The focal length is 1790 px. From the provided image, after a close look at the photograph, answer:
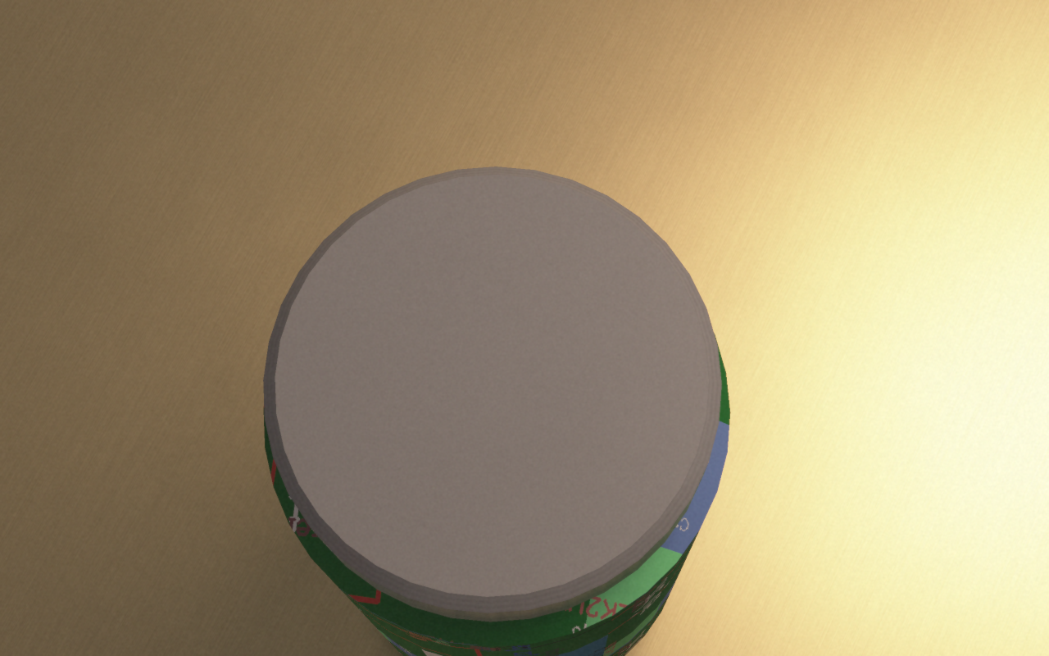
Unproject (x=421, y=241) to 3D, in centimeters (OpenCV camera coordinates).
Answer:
(-1.5, -1.3, 26.1)

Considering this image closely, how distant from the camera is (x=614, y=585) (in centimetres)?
25.9

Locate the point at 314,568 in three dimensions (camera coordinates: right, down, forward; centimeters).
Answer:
(-4.5, 5.2, 38.4)

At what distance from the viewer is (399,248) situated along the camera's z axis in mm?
261

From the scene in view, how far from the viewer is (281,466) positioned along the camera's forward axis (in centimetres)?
25.4

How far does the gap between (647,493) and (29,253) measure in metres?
0.205

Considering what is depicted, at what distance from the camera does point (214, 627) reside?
381mm

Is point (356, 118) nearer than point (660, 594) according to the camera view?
No

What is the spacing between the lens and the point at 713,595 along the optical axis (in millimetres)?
381

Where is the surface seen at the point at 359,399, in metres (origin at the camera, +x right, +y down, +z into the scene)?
(-0.024, 0.010, 0.255)

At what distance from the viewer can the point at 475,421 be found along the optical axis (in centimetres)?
25.4

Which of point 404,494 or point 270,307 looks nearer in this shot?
point 404,494

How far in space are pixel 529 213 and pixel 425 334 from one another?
2.4cm

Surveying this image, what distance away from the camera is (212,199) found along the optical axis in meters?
0.407

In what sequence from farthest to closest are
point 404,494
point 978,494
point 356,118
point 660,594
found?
1. point 356,118
2. point 978,494
3. point 660,594
4. point 404,494

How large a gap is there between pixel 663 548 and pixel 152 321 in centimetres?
17.3

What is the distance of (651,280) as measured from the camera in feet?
0.850

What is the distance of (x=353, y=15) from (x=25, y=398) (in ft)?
0.378

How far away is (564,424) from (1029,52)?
0.209 meters

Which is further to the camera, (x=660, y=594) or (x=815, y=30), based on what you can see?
(x=815, y=30)

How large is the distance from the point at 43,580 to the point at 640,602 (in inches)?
6.42

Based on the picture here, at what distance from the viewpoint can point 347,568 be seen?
0.872ft

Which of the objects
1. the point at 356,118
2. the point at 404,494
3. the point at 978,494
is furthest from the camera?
the point at 356,118
